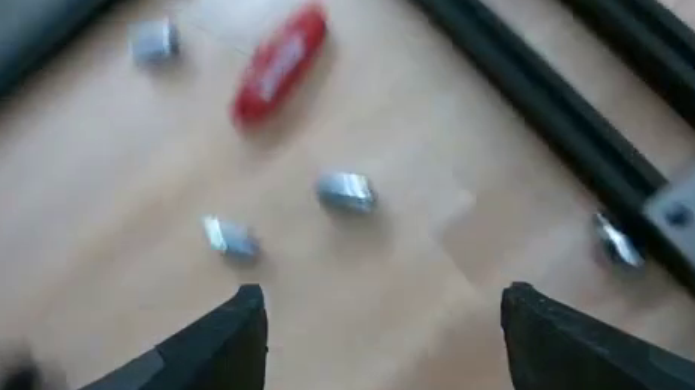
measured distance the surface at (318,351) to the surface at (364,41):
16.6 cm
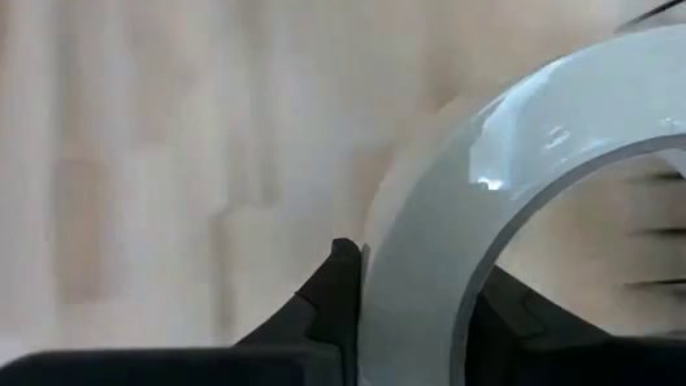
measured distance the surface at (69,234) to the surface at (428,107):
23.5 cm
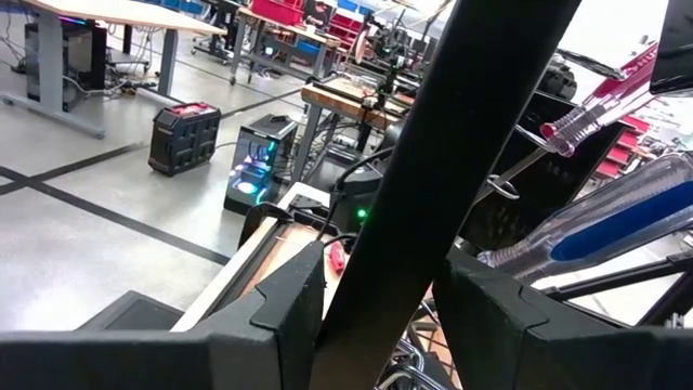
measured distance the surface at (337,142) to the surface at (224,300):
271.9 cm
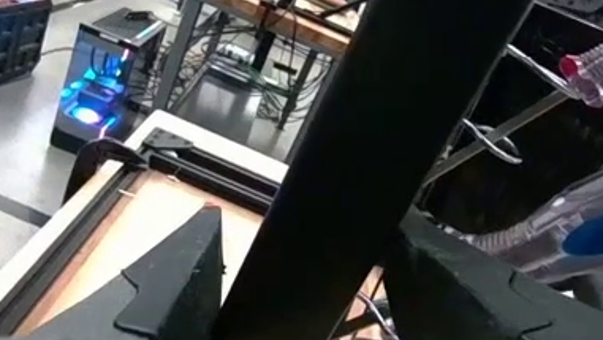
measured distance the surface at (456,315) to the surface at (30,105):
229.3 cm
